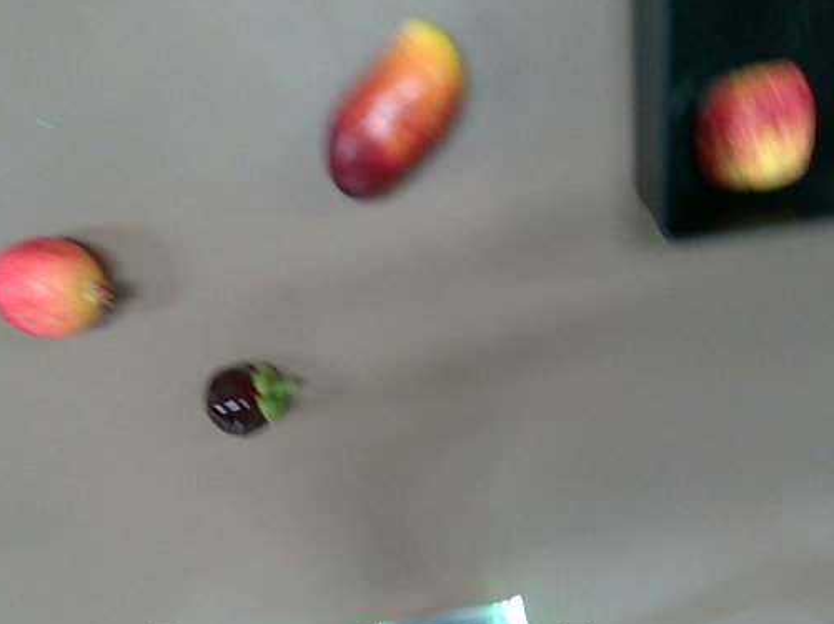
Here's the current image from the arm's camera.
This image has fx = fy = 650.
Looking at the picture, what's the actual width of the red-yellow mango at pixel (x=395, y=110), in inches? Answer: Probably around 2.6 in.
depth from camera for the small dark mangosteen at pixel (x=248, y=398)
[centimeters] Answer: 51.8 cm, roughly.
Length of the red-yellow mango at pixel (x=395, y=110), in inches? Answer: Looks like 4.6 in.
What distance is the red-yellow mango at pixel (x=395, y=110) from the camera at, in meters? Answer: 0.413 m.
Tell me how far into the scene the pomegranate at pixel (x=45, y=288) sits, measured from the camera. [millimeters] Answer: The camera is 471 mm from the pomegranate at pixel (x=45, y=288).
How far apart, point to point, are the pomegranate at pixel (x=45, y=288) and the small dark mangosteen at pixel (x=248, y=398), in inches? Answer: Straight line: 6.6 in.
